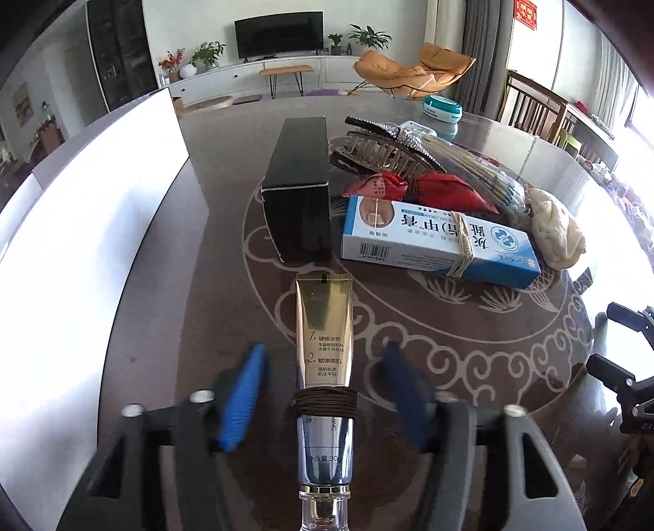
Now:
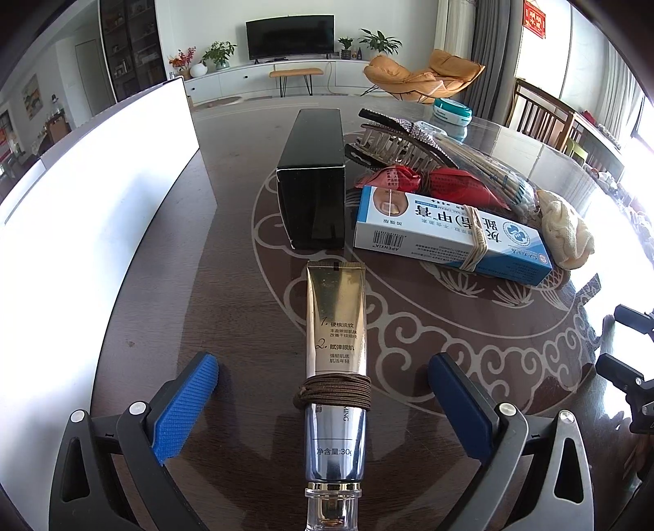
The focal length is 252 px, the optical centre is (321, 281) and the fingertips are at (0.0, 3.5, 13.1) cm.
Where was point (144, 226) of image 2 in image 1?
[139, 240]
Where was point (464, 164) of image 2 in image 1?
[453, 166]
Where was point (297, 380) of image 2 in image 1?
[289, 392]
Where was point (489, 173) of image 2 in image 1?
[479, 174]
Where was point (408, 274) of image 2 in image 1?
[394, 284]
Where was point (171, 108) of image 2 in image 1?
[159, 119]
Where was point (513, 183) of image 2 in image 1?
[503, 183]
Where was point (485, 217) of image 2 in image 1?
[472, 223]
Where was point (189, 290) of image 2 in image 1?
[184, 304]
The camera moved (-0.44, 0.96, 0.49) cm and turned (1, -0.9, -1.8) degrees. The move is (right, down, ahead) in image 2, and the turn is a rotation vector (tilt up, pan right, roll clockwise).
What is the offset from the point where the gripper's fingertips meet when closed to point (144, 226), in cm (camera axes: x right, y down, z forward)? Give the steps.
In image 1: (139, 240)
Lens distortion: too large to triangulate
Depth by eye ≈ 16.2 cm
Right of the camera ≈ -14.1 cm
Down from the camera ≈ -4.3 cm
Offset = (right, down, depth) - fingertips = (-14.1, -4.3, 16.2) - (0.0, 3.5, 13.1) = (-14.1, -7.8, 3.1) cm
Between the fingers? no
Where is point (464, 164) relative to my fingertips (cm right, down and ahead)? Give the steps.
In image 1: (453, 166)
Lens distortion: too large to triangulate
Depth by eye ≈ 20.1 cm
Right of the camera ≈ 14.2 cm
Down from the camera ≈ -11.6 cm
Offset = (right, down, depth) - fingertips = (14.2, -11.6, 20.1) - (0.0, 3.5, 13.1) = (14.2, -15.1, 7.0) cm
Between the fingers? no
